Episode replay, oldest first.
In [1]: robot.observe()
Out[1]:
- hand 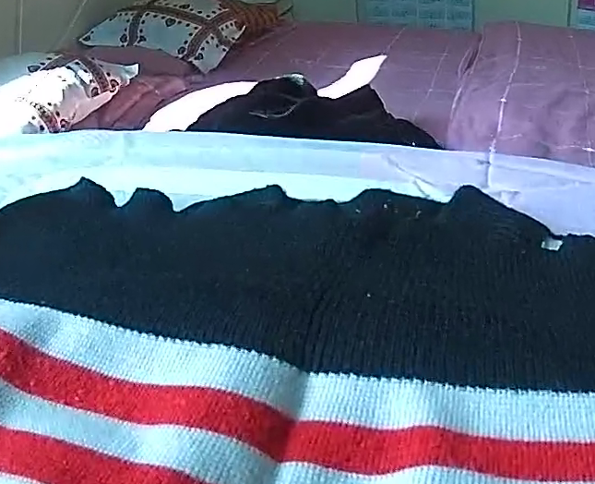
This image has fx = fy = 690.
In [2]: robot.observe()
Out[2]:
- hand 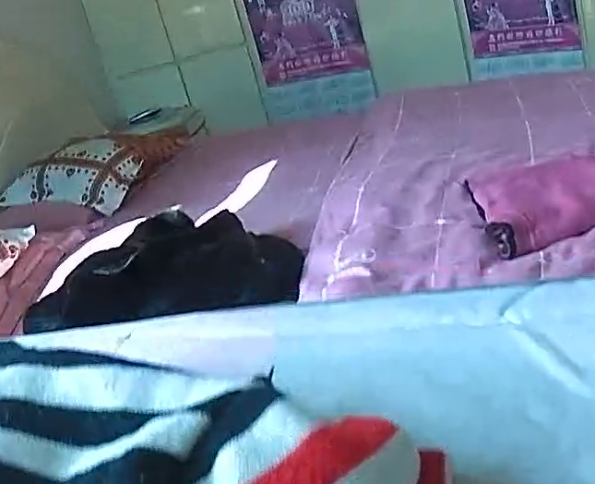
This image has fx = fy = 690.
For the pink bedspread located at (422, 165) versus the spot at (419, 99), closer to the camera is the pink bedspread located at (422, 165).
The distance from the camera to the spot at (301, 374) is 31 cm.
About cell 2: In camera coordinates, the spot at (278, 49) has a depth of 243 cm.
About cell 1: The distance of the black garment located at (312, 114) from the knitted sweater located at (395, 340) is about 72 cm.
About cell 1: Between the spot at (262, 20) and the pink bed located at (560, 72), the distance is 85 cm.
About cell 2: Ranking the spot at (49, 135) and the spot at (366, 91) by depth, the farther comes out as the spot at (366, 91).
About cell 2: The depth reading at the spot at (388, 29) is 232 cm.
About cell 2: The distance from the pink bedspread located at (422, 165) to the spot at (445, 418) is 101 cm.
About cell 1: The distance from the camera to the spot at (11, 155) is 42 cm.
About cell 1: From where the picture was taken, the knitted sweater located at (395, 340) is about 21 cm away.
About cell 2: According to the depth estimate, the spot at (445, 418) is 26 cm from the camera.
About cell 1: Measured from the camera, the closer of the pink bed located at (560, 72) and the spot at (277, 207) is the spot at (277, 207).
